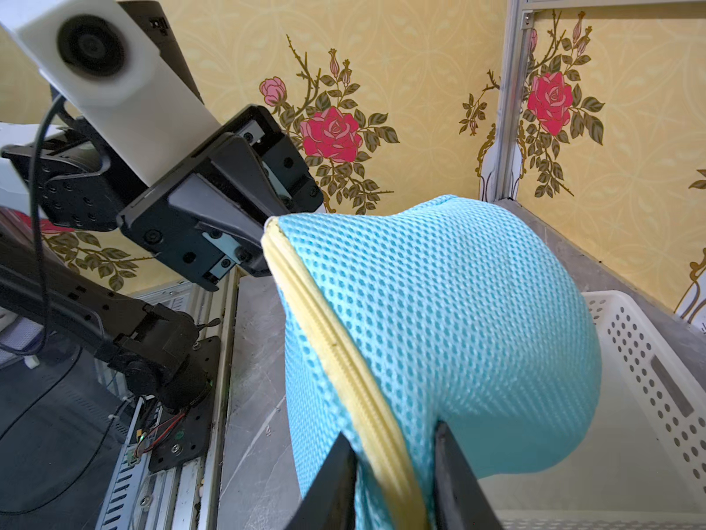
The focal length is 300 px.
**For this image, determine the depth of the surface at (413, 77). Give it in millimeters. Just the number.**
623

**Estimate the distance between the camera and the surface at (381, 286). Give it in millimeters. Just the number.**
96

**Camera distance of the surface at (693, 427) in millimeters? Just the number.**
268

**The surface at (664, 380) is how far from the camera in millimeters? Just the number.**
306

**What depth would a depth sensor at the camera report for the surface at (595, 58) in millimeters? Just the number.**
471

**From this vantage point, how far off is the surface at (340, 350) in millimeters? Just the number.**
84

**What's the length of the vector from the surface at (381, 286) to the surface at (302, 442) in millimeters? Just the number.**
78

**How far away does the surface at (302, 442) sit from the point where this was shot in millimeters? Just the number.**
130

